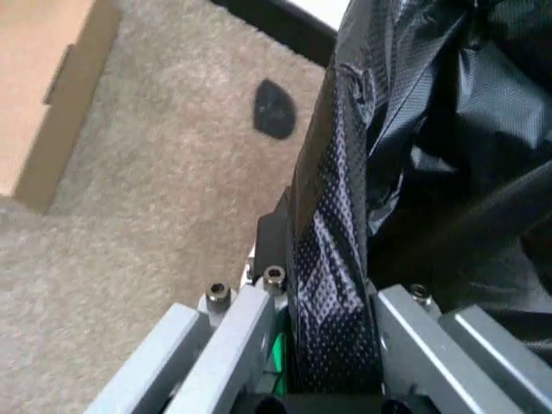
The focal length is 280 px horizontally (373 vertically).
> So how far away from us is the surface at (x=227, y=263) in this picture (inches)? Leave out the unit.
12.3
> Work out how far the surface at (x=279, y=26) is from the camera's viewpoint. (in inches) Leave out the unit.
14.8
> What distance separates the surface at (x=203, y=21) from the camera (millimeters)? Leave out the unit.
364
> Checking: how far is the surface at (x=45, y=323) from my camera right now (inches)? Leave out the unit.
9.7
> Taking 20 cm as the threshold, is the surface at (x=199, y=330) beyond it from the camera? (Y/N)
N.
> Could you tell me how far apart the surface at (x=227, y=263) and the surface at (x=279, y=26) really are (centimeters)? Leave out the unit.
24.6
